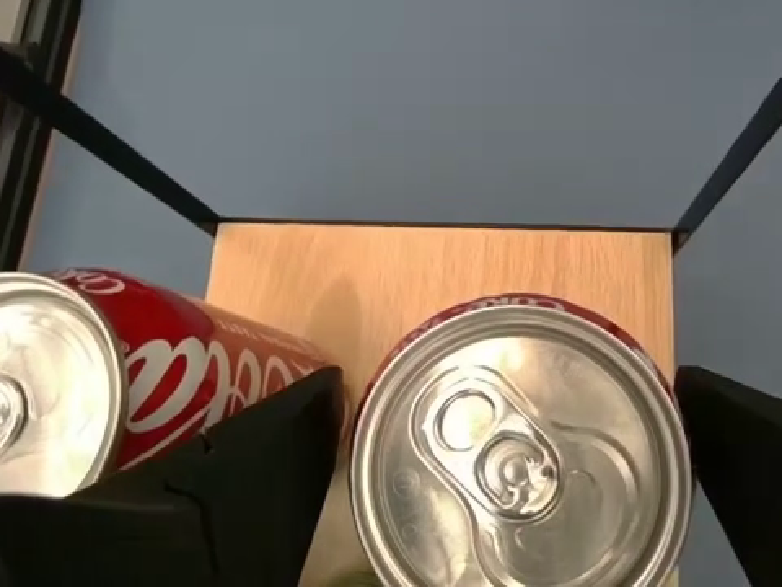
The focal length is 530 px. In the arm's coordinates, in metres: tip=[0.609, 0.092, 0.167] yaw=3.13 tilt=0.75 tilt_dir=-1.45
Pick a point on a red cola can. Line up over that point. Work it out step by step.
Red cola can: at (522, 465)
Going straight down, the gripper lands at: (509, 390)
Error right in the picture ≈ 0.002 m
Error up in the picture ≈ -0.017 m
Picture right, in the arm's axes = (cos(yaw), sin(yaw)) = (cos(3.13), sin(3.13)) = (-1.000, 0.012)
Picture up, in the arm's axes = (-sin(yaw), cos(yaw)) = (-0.012, -1.000)
Move = error right * picture right + error up * picture up = 0.002 * (-1.000, 0.012) + (-0.017) * (-0.012, -1.000) = (-0.002, 0.017) m
New position = tip + move = (0.609, 0.092) + (-0.002, 0.017) = (0.607, 0.109) m
Distance to move = sqrt((-0.002)^2 + 0.017^2) = 0.017 m
Lined up before the move (within 0.02 m)? 0.017 < 0.02, so yes
